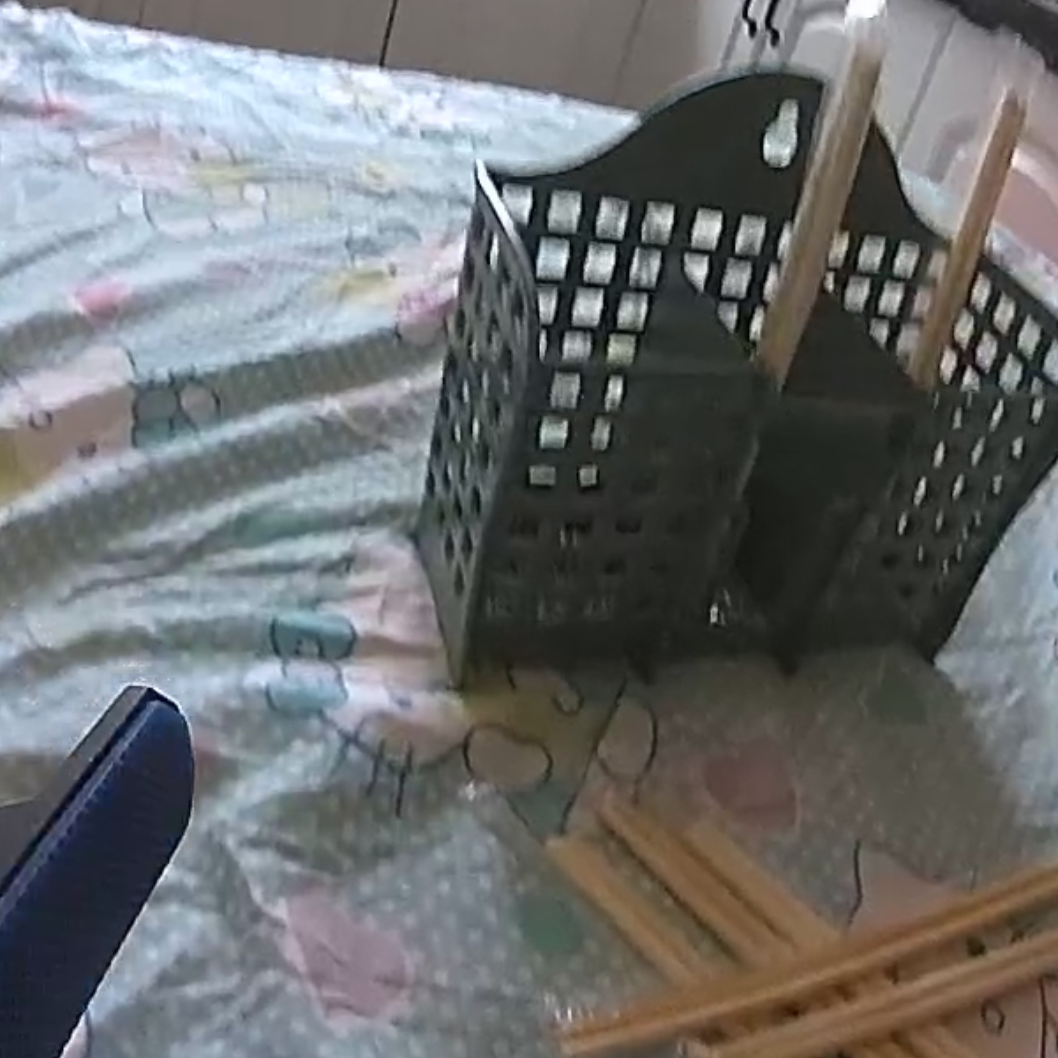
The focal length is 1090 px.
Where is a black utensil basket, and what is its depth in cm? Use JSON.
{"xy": [623, 498], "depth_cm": 27.3}
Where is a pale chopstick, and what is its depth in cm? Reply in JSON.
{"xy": [849, 960], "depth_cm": 23.8}
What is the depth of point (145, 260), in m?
0.42
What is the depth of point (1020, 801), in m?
0.31
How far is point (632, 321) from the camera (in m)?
0.33
